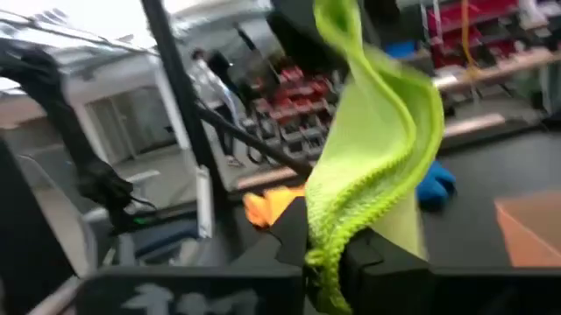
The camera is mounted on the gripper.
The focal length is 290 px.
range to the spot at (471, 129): 646 mm
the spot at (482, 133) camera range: 610 mm
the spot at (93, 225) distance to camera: 1167 mm
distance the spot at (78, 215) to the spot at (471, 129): 1431 mm
